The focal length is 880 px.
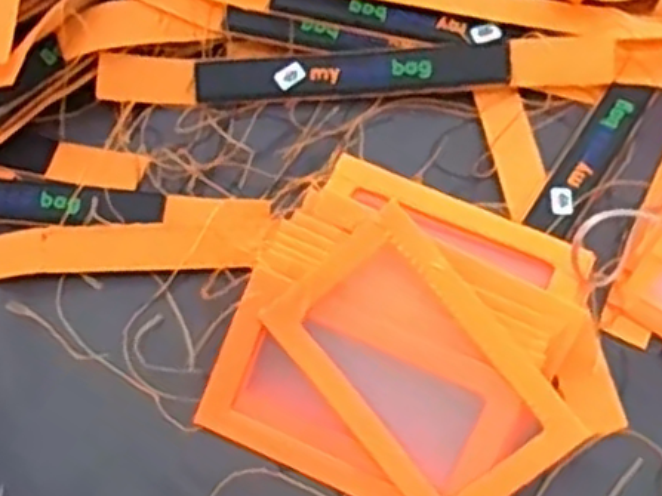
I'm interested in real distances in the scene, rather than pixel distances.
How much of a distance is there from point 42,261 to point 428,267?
0.155 metres

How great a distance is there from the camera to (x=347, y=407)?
314 millimetres

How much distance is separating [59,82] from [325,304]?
160mm

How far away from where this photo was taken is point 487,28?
16.23 inches

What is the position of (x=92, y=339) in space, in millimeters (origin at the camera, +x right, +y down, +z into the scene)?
(-94, 36, 339)

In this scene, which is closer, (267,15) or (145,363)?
(145,363)

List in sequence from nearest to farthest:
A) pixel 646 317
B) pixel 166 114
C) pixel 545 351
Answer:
1. pixel 545 351
2. pixel 646 317
3. pixel 166 114

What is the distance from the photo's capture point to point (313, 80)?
0.402 meters

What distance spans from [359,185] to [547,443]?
0.416 ft

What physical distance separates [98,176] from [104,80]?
0.045 m

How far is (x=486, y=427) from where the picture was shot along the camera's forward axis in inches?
12.05

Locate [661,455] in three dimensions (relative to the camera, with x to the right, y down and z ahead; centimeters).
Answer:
(12.2, 7.8, 33.0)

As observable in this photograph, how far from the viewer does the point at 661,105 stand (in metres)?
0.408

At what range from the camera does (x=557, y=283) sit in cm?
34.2

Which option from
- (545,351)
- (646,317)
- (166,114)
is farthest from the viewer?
(166,114)

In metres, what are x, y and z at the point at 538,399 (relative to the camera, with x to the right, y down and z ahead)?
(0.070, 0.052, 0.302)

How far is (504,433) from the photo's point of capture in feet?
0.996

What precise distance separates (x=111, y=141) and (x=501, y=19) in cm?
18.1

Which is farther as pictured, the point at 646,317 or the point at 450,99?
the point at 450,99

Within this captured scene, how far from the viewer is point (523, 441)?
0.992 feet

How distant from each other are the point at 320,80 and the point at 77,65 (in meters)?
0.106

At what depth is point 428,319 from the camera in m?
0.310
